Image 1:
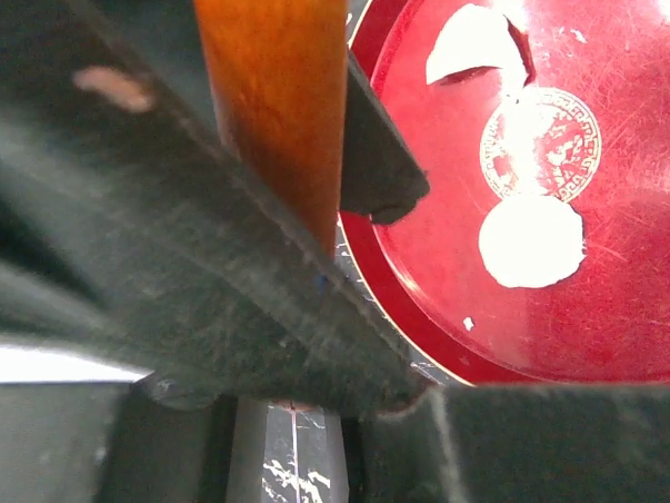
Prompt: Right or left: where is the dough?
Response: right

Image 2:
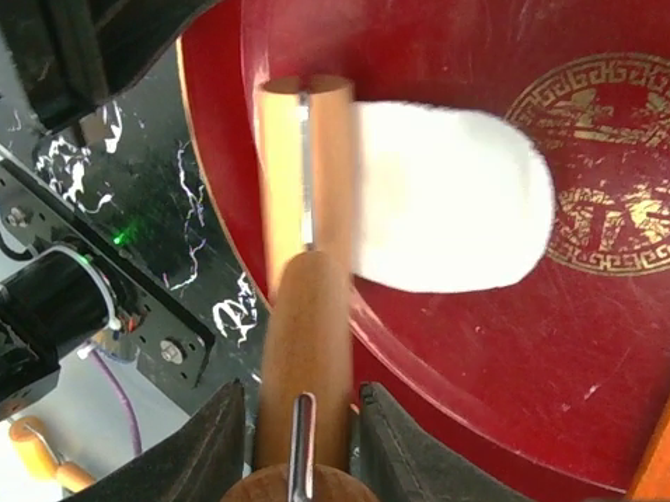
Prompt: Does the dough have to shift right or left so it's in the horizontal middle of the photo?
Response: left

